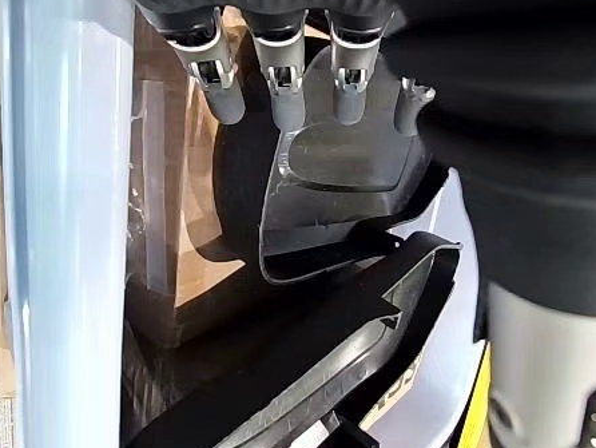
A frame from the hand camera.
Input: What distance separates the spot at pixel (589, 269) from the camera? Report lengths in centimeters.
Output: ~6.2 cm.
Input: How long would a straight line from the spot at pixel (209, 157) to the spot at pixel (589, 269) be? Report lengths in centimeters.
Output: ~23.2 cm.
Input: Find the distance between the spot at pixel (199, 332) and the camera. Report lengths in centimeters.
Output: ~31.9 cm.
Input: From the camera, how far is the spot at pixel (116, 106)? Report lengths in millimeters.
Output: ~119 mm.
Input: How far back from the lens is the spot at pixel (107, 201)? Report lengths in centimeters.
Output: ~12.6 cm.
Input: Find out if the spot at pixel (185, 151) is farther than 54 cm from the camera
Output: No.
